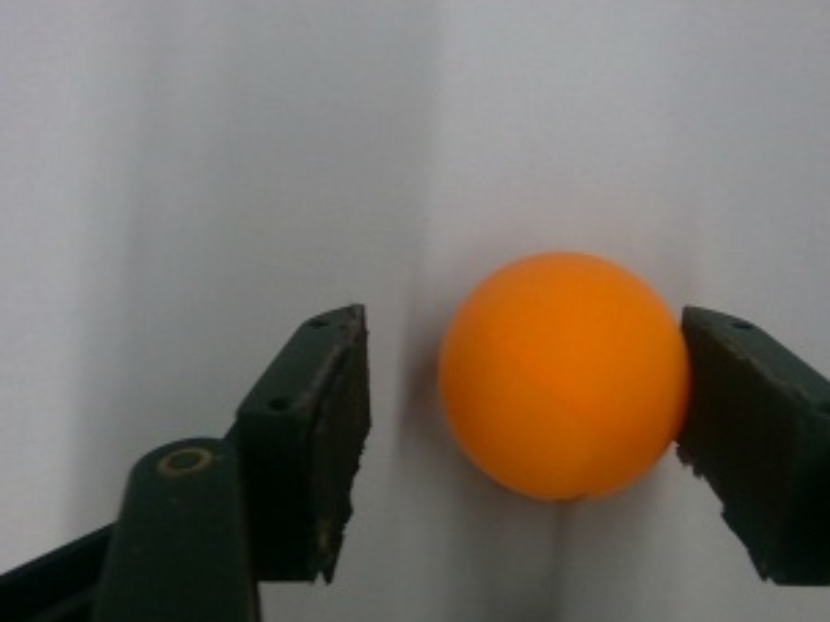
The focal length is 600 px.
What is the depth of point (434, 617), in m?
0.125
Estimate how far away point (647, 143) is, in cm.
12.2
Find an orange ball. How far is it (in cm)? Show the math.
Location: (562, 376)
Edge pixels: (439, 376), (688, 376)
Span in pixels = 688 - 439 = 249 px
Physical span ≈ 3.9 cm
Depth = focal length * physical span / span in pixels = 600 * 3.9 / 249 = 9.4 cm
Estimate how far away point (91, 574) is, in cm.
6.3
